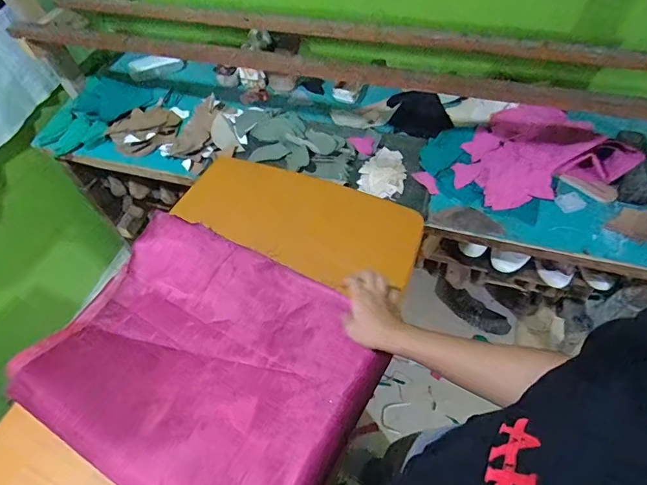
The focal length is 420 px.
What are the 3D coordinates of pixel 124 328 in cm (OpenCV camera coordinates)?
(-32.9, 14.2, 69.6)

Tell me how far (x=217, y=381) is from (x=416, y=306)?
0.928m

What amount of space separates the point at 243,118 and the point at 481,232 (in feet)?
2.112

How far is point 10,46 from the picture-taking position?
103.0cm

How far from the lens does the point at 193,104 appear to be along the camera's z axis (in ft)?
3.895

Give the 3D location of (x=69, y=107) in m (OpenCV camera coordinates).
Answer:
(-0.699, -0.373, 1.158)

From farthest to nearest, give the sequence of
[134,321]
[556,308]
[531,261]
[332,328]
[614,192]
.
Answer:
[556,308] → [531,261] → [614,192] → [134,321] → [332,328]

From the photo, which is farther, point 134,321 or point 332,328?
point 134,321

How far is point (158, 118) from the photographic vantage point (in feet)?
3.641

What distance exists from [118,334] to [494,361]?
0.570m

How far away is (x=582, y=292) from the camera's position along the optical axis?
1.114 metres

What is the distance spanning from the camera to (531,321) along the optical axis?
1410 mm

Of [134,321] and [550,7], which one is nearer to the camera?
[134,321]

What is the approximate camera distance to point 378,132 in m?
1.058

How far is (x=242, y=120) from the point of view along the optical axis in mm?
1085

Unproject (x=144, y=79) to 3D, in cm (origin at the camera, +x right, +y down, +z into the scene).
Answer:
(-53.6, -49.0, 126.3)

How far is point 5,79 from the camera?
3.422ft

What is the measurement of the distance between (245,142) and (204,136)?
11.8 centimetres

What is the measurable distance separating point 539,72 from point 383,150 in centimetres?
38.8

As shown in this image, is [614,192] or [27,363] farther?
[614,192]

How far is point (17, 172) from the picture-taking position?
119.2cm

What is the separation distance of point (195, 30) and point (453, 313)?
1.129m

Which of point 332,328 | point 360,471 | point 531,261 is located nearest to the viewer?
point 332,328
